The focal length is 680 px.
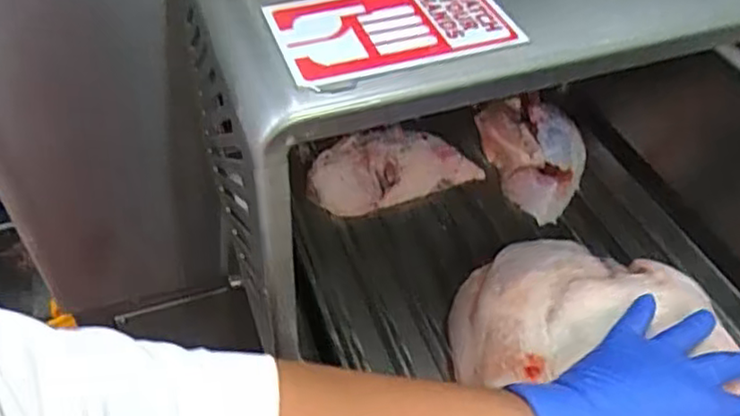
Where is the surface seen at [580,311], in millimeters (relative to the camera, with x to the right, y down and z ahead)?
(170, 84, 547)

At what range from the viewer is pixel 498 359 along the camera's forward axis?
53.7 centimetres

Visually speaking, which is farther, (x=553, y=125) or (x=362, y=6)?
(x=553, y=125)

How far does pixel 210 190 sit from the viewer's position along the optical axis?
785mm

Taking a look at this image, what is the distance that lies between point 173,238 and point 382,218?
266 mm

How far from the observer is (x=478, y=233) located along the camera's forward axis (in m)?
0.80

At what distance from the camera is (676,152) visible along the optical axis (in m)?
0.85

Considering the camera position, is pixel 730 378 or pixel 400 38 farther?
pixel 730 378

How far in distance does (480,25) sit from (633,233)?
0.42 meters

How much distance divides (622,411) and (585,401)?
0.90 inches

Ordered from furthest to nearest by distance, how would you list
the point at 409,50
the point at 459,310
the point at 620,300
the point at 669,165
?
the point at 669,165, the point at 459,310, the point at 620,300, the point at 409,50

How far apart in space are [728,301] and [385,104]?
51.4cm

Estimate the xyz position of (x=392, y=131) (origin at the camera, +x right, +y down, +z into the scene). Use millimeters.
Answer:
(28, -94, 823)

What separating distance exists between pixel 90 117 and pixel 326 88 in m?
0.42

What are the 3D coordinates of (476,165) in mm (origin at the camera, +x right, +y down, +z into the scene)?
(131, -52, 833)

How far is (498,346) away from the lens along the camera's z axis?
1.804 feet

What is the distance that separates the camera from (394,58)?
1.344ft

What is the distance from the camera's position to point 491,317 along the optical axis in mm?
577

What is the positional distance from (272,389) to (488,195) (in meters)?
0.48

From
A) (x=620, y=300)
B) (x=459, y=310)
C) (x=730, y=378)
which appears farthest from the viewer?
(x=459, y=310)

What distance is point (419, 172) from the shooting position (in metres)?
0.80

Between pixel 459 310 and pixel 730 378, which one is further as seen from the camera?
pixel 459 310

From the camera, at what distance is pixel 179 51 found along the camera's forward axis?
0.66 metres
